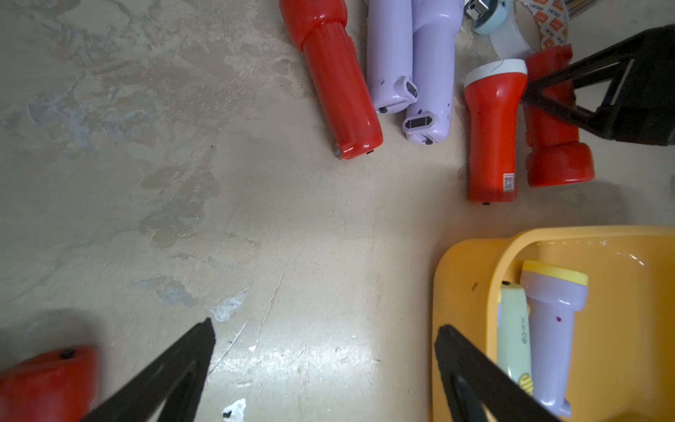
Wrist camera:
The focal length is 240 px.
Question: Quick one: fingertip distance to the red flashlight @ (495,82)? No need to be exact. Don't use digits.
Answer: two hundred forty-four millimetres

